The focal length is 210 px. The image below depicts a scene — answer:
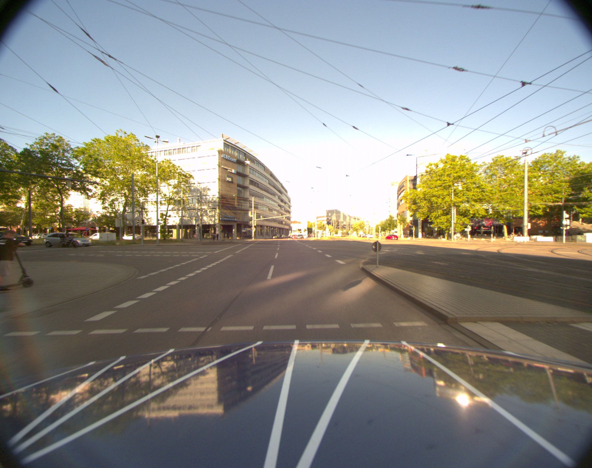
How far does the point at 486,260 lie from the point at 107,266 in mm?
20837

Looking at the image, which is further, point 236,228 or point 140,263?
point 236,228

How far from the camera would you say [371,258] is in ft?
42.8

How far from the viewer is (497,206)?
47747 millimetres

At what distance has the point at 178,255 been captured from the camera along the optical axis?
1618 cm

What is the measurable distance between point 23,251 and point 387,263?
13820 mm

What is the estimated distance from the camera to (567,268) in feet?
30.6

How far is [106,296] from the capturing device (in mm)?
5905

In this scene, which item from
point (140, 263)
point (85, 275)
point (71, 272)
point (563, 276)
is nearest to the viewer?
point (563, 276)

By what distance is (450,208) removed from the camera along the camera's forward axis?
2222 inches

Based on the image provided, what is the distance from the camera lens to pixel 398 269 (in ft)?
29.4

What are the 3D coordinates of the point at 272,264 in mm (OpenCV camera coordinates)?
(-1291, 1514, 11002)

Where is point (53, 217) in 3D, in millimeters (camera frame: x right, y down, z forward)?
(-62162, -4742, 53046)

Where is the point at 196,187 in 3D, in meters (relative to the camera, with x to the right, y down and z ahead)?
(-25.30, -12.10, 52.05)

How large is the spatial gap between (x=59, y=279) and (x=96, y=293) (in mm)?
3602

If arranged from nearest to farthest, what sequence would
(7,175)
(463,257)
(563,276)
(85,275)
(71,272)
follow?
(563,276) → (85,275) → (71,272) → (463,257) → (7,175)

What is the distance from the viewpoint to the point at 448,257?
44.1 feet

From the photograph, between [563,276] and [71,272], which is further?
[71,272]

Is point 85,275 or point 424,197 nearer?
point 85,275

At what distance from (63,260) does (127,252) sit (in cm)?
433

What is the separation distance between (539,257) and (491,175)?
1976 inches

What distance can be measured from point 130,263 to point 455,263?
18176 mm

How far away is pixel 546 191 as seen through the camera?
4363 cm
